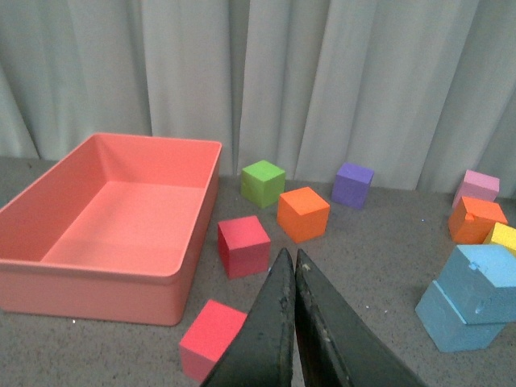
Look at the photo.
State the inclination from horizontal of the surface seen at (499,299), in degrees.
90

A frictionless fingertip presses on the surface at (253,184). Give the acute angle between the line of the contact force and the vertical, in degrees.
90

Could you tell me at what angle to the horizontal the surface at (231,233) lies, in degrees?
0

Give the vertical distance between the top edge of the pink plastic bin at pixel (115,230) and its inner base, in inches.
4

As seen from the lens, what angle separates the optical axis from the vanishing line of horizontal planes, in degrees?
32

